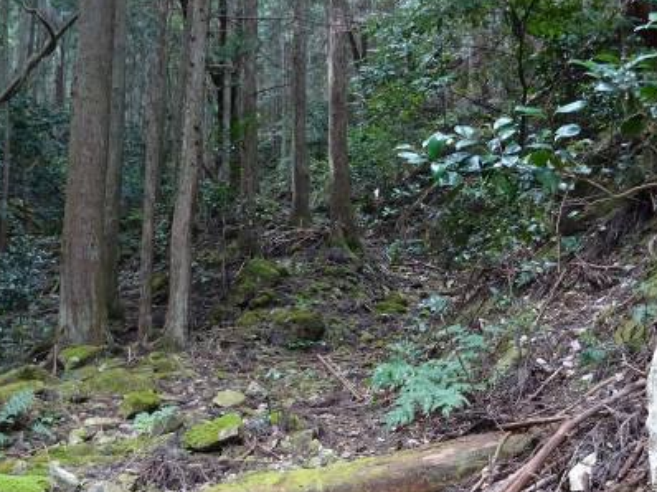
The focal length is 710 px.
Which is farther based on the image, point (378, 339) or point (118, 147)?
point (118, 147)

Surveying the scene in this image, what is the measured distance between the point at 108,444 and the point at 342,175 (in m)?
7.40

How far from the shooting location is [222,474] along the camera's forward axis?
16.2 ft

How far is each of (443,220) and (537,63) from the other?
3.10 meters

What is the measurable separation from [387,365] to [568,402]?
2.02 m

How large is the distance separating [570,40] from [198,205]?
7.31m

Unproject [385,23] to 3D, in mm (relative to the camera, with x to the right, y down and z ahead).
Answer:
(1050, -3967, 13138)

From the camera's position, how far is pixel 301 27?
43.9 feet

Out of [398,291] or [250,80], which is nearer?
[398,291]

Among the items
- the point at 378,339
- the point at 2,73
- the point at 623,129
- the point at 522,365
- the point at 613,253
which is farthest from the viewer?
the point at 2,73

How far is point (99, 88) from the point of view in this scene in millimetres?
8896

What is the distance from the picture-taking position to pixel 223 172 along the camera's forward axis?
51.3 feet

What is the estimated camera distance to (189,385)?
709cm

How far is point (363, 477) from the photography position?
4.12 m

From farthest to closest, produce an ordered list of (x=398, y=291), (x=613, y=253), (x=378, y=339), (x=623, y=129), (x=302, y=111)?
(x=302, y=111) > (x=398, y=291) > (x=378, y=339) > (x=613, y=253) > (x=623, y=129)

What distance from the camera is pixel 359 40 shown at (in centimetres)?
2327

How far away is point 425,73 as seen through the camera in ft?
36.7

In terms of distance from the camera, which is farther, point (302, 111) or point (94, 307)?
point (302, 111)

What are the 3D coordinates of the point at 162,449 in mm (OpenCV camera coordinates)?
(-1255, 1552, 5355)

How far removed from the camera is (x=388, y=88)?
12.4 meters

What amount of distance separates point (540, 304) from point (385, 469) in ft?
9.32

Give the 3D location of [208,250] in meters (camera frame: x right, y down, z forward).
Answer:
(-2.17, 0.10, 13.21)

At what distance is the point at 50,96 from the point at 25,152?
20566 millimetres
